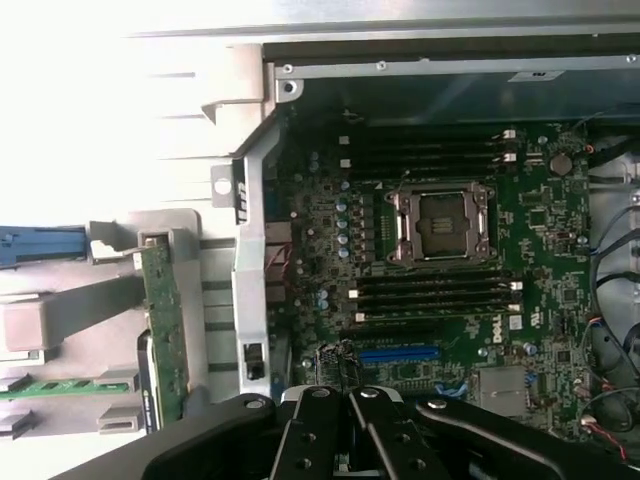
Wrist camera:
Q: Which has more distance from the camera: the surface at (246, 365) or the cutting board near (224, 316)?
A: I can't see the cutting board here.
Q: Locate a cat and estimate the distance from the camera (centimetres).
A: The camera can't see the cat from here.
Q: Would you say the surface at (558, 362) lies more than 60 centimetres from where the camera is? Return a boolean.
A: False
Q: Quick one: depth of the surface at (146, 232)?
A: 33.0 centimetres
